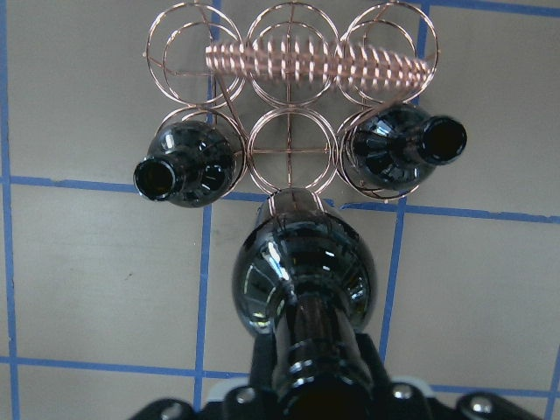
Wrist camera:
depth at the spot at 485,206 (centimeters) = 50
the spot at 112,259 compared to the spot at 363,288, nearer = spot at 363,288
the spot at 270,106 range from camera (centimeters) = 47
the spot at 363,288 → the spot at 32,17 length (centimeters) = 49
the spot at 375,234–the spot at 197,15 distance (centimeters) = 33
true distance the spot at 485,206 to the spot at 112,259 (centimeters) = 47
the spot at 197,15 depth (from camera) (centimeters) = 46
